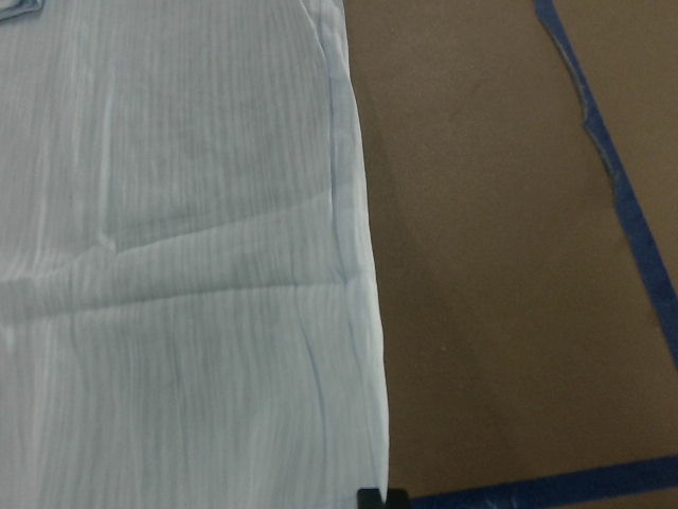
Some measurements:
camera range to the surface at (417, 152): 22.7 cm.
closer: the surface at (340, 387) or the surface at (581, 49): The surface at (340, 387).
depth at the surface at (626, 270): 19.4 cm.
